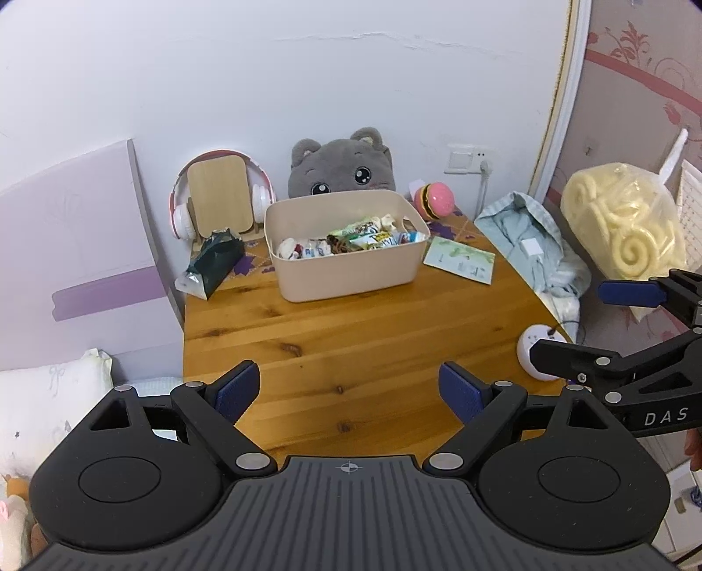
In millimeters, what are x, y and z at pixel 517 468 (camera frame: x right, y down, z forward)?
(35, 37, 54)

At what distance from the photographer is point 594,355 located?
0.120 metres

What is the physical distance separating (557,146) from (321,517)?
3.882 ft

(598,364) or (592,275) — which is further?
(592,275)

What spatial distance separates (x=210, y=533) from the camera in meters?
0.040

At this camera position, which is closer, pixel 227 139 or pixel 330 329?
pixel 330 329

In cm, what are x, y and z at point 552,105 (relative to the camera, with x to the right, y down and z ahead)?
(66.2, -60.1, 79.9)

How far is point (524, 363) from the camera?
52.2 centimetres

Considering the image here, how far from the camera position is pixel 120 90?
0.461 metres

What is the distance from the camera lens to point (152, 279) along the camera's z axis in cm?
68.6

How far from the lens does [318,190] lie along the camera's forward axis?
72.2cm

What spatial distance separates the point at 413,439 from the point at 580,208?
2.154 feet

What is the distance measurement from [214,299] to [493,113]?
0.875 m

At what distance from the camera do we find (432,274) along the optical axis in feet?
2.289

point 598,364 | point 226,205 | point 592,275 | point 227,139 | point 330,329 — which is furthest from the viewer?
point 592,275

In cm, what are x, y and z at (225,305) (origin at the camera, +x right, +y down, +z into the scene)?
(-24.5, 3.0, 61.2)

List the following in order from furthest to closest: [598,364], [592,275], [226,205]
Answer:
[592,275]
[226,205]
[598,364]

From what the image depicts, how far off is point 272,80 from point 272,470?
0.719m

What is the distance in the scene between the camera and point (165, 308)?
2.454 ft

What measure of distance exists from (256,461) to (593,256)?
82.6 cm

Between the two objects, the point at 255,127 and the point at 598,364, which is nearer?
the point at 598,364

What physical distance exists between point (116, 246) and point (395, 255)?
61.8cm

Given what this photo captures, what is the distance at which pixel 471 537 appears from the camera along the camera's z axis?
0.130 ft
